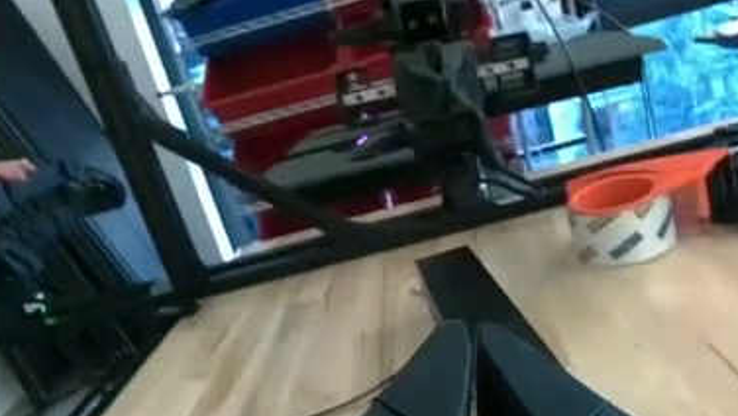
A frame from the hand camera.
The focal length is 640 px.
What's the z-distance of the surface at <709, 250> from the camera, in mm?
about 523mm
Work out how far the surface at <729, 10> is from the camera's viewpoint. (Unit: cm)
about 309cm
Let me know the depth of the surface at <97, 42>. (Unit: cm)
about 72cm
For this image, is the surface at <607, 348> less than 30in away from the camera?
yes
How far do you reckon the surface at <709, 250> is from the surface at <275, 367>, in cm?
about 39cm
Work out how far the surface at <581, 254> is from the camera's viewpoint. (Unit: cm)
about 57cm
